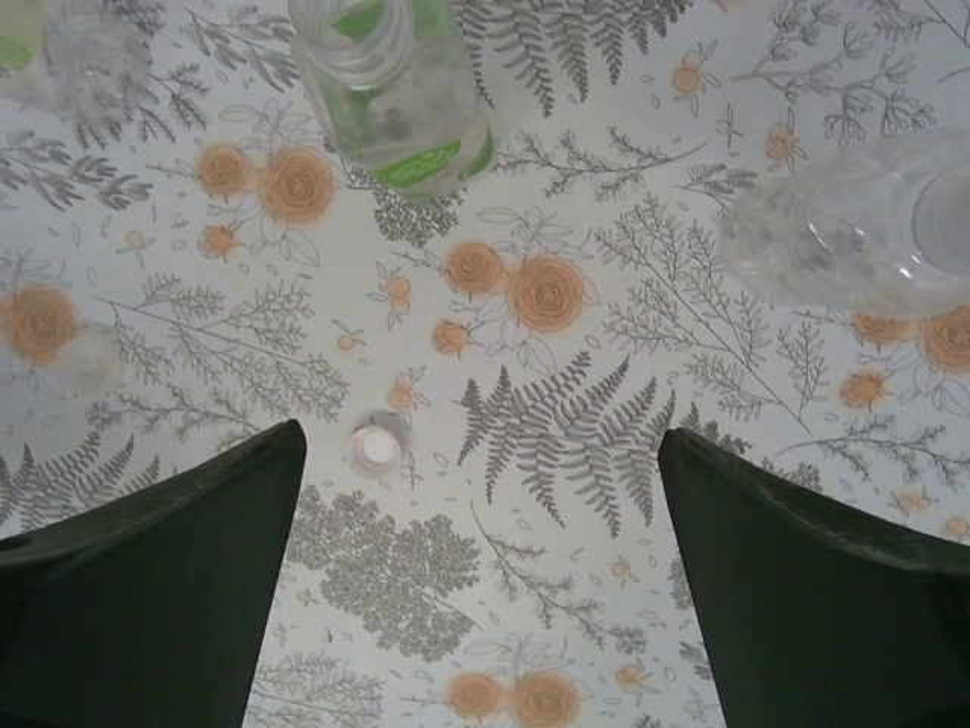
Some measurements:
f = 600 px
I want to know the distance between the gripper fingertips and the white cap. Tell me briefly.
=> 20.0 cm, roughly.
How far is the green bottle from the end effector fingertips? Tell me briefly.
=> Something like 11.7 cm.
